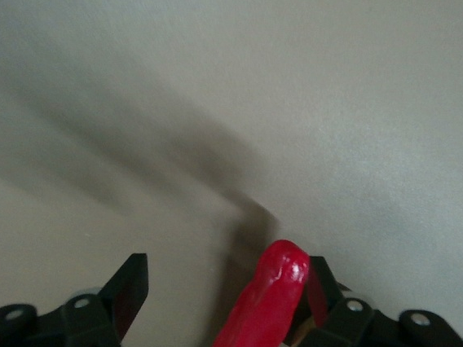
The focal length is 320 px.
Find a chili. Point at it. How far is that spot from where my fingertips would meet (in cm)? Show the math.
Where the fingertips would meet: pixel (228, 277), depth ≈ 16.4 cm
Chili: pixel (265, 302), depth ≈ 18.2 cm
Ahead = object depth - fingertip depth = 18.2 - 16.4 = 1.8 cm
Right of the fingertips ≈ 2.0 cm
Down from the fingertips ≈ 2.1 cm
Distance = √(ahead² + right² + down²) = √(1.8² + 2.0² + 2.1²) = 3.4 cm
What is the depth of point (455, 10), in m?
0.189
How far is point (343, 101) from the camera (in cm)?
19.8
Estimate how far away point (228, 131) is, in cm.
19.7
